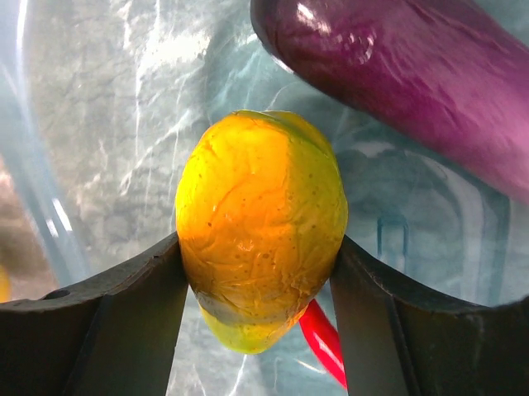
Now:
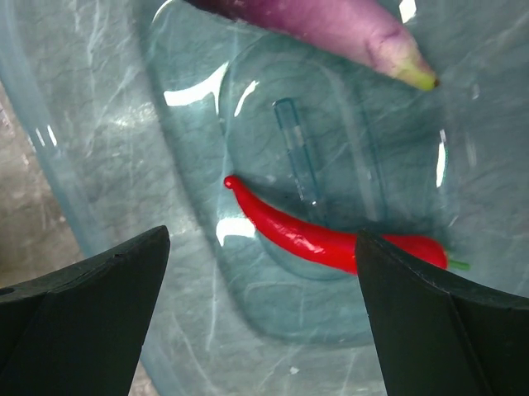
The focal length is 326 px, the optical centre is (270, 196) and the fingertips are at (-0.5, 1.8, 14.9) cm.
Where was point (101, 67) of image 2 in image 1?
[151, 100]
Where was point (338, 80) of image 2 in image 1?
[477, 203]
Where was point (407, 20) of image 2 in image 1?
out of view
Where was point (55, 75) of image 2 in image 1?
[92, 96]
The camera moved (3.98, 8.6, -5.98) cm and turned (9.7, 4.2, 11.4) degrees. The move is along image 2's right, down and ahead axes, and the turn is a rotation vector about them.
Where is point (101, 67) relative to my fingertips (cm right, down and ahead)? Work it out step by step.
Same point in image 1: (151, 100)
Lens distortion: small
With the camera's turn undone = (151, 100) rotated by (-9.7, -4.2, -11.4) degrees = (116, 183)
Disparity in y = 183 - 67 = 116 px
Pixels from centre = 183 - 196 = -13 px
Depth = (focal length · move down - pixels from centre · move ahead) / disparity = (326 · 8.6 - (-13) · (-5.98)) / 116 = (2803.6 - 77.74) / 116 = 2725.86 / 116 = 23.5 cm
Right of the camera ≈ -12.4 cm
Down from the camera ≈ -9.4 cm
Offset = (right, down, depth) - fingertips = (-12.4, -9.4, 23.5) - (-0.5, 1.8, 14.9) = (-11.9, -11.2, 8.6) cm
Is that point where the fingertips would close? no
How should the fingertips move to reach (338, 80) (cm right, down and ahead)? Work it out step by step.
Same point in image 1: (477, 203)
Lens distortion: small
With the camera's turn undone = (477, 203) rotated by (-9.7, -4.2, -11.4) degrees = (449, 219)
Disparity in y = 219 - 80 = 139 px
Pixels from centre = 219 - 196 = 23 px
Depth = (focal length · move down - pixels from centre · move ahead) / disparity = (326 · 8.6 - 23 · (-5.98)) / 139 = (2803.6 - (-137.54)) / 139 = 2941.14 / 139 = 21.2 cm
Right of the camera = (x - centre x) · depth / focal length = (338 - 270) · 21.2 / 326 = 4.4 cm
Down from the camera = (y - centre y) · depth / focal length = (80 - 196) · 21.2 / 326 = -7.5 cm
Offset = (right, down, depth) - fingertips = (4.4, -7.5, 21.2) - (-0.5, 1.8, 14.9) = (4.9, -9.3, 6.3) cm
Is that point where the fingertips would close? no
